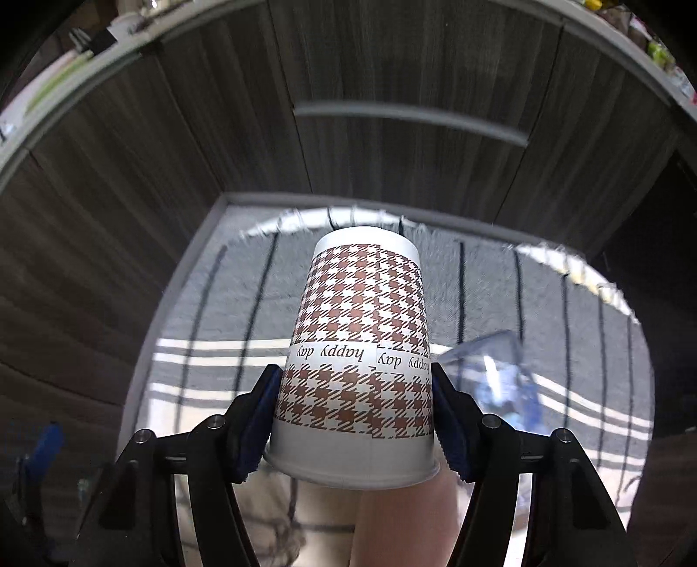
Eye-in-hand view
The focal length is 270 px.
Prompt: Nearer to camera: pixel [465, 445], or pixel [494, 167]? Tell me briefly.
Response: Between pixel [465, 445] and pixel [494, 167], the one closer to the camera is pixel [465, 445].

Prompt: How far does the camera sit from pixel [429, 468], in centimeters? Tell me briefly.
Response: Looking through the camera, pixel [429, 468] is about 8 cm away.

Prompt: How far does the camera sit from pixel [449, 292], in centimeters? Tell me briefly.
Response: Relative to the camera, pixel [449, 292] sits at a depth of 23 cm.

